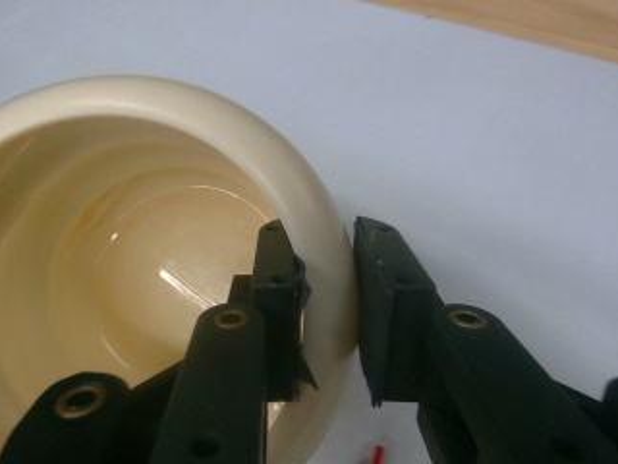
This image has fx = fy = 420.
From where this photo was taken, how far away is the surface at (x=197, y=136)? The depth is 3.6 inches.
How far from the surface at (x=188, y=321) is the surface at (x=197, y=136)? Close to 3.8 inches.
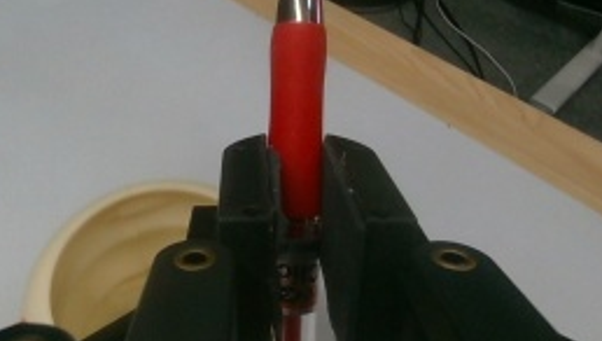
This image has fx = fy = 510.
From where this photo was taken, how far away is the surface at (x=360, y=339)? The depth is 3.1 inches.
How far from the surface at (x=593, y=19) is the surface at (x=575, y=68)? Close to 14.1 inches.
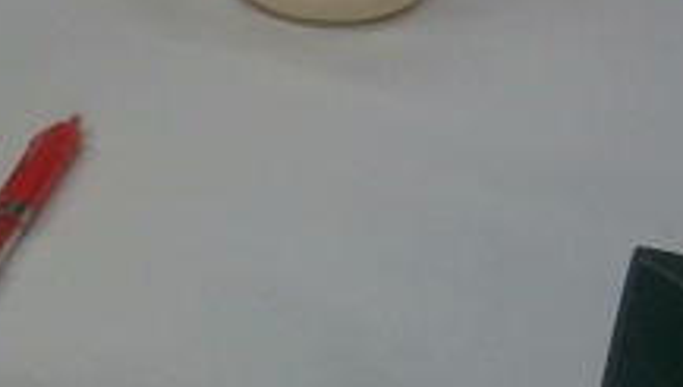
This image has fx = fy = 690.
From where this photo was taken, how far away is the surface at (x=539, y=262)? The depth is 8.6 inches.
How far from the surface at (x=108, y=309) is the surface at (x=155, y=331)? Close to 0.6 inches.
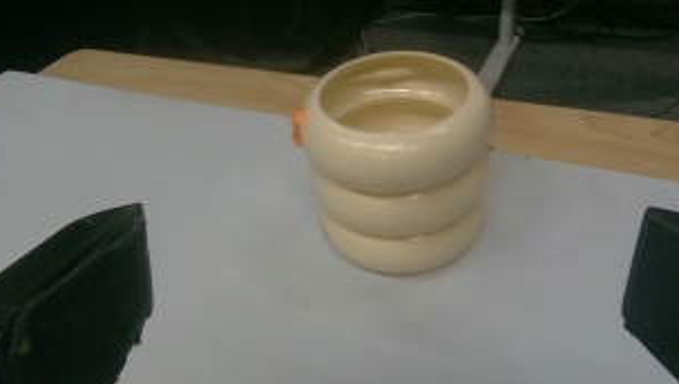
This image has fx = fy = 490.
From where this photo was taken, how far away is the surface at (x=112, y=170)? The depth is 15.9 inches.
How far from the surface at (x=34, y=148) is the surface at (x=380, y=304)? Close to 14.5 inches.
